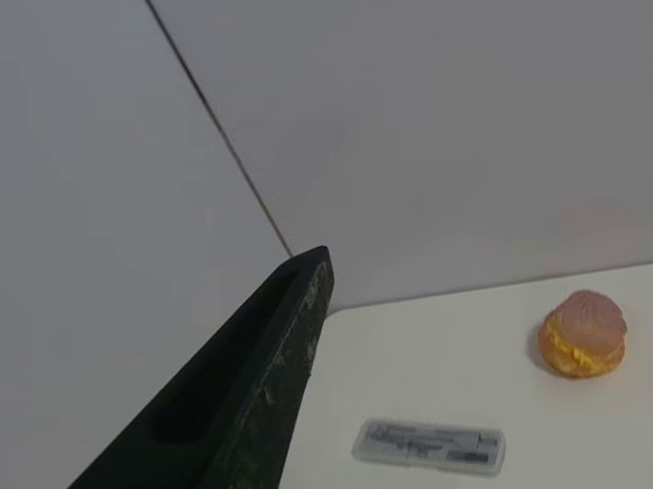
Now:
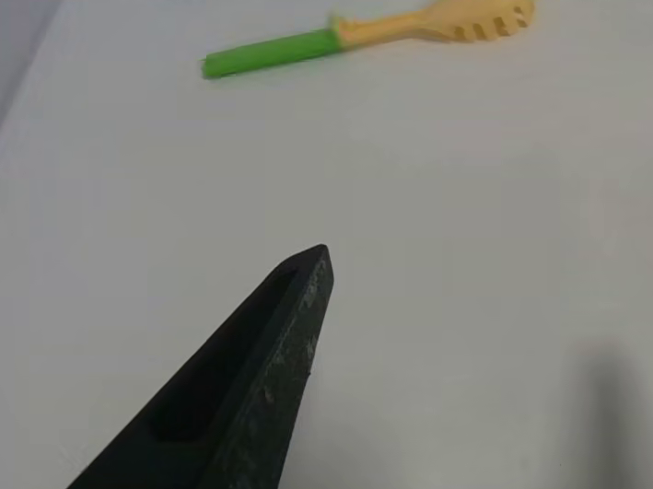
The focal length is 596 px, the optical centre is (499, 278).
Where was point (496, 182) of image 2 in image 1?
out of view
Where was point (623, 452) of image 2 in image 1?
out of view
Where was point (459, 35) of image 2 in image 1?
out of view
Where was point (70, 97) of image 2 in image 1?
out of view
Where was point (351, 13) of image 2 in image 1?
out of view
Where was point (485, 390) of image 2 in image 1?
out of view
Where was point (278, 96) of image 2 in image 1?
out of view
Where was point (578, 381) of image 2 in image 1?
out of view
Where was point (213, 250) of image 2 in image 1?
out of view
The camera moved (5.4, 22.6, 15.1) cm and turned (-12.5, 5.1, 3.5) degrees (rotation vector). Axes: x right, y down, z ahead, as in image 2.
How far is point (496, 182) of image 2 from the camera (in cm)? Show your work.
Same point in image 1: out of view, so can't triangulate
Depth ≈ 23.6 cm
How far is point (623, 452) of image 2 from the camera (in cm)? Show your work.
Same point in image 1: out of view, so can't triangulate
Depth ≈ 17.2 cm
